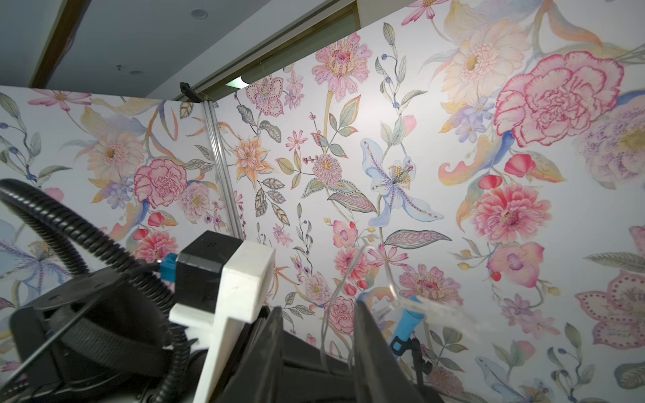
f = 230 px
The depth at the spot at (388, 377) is 6.1 cm.
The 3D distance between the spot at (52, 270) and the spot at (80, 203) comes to 15.8 cm.
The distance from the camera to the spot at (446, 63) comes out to 48.0 cm.
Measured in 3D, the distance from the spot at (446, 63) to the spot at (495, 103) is 12.4 cm.
